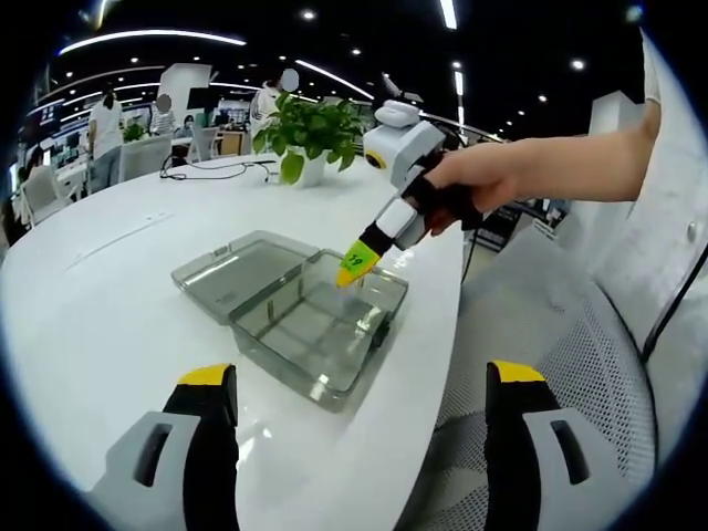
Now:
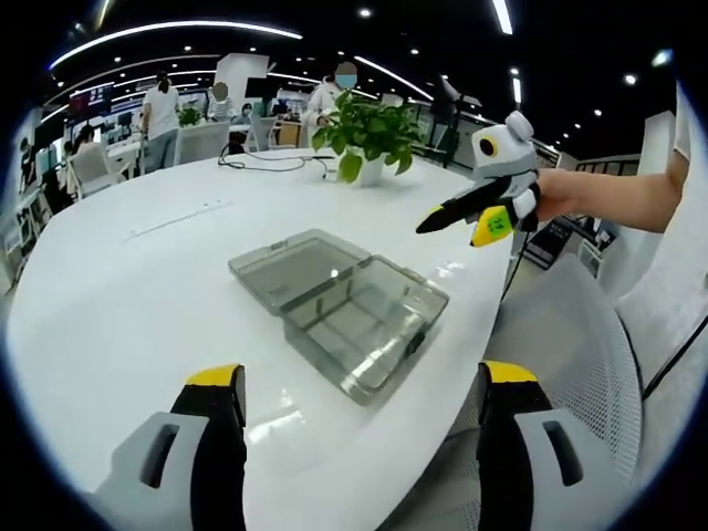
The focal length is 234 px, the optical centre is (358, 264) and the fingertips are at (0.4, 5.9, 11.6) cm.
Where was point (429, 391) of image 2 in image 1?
[403, 386]
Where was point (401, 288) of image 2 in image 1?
[355, 281]
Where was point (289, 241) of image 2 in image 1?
[232, 246]
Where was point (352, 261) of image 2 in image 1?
[300, 259]
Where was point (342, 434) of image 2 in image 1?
[319, 447]
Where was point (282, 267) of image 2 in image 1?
[228, 273]
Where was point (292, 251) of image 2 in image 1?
[237, 256]
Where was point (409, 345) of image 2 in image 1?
[373, 340]
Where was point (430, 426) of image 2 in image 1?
[414, 423]
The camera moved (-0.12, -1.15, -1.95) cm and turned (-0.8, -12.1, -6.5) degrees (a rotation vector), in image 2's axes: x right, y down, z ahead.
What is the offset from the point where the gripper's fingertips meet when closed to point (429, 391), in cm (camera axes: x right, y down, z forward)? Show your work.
Match in image 1: (403, 386)
Lens distortion: too large to triangulate
Depth by eye ≈ 21.1 cm
Right of the camera ≈ 7.5 cm
Down from the camera ≈ 13.2 cm
From the fingertips = (right, down, depth) - fingertips = (7.5, 13.2, 21.1) - (0.4, 5.9, 11.6) = (7.1, 7.3, 9.5) cm
Would closing now pinch that exact spot? no
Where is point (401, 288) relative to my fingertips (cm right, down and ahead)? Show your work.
Match in image 1: (355, 281)
Lens distortion: small
With the camera's turn undone = (355, 281) rotated by (0.8, 12.1, 6.5) degrees = (403, 280)
Disparity in y = 280 - 288 = -8 px, too small to triangulate
Depth by eye ≈ 30.4 cm
Right of the camera = (x - centre x) · depth / focal length = (401 - 358) · 30.4 / 234 = 5.6 cm
Down from the camera = (y - centre y) · depth / focal length = (288 - 264) · 30.4 / 234 = 3.1 cm
From the fingertips = (right, down, depth) - fingertips = (5.6, 3.1, 30.4) - (0.4, 5.9, 11.6) = (5.2, -2.8, 18.8) cm
Would closing now pinch that exact spot? no
